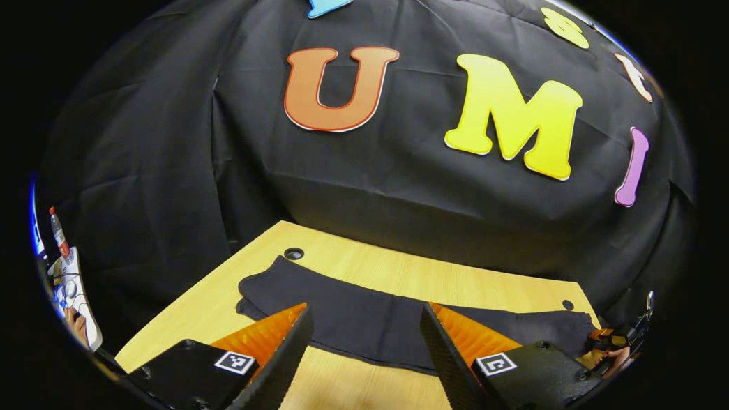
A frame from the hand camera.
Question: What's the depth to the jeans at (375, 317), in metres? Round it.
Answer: 0.39 m

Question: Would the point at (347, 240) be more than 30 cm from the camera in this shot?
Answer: yes

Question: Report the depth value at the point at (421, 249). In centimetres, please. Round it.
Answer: 63 cm

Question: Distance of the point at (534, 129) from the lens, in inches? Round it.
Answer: 16 in

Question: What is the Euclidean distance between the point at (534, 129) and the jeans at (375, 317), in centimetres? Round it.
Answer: 61 cm

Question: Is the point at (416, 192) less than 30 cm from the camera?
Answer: no

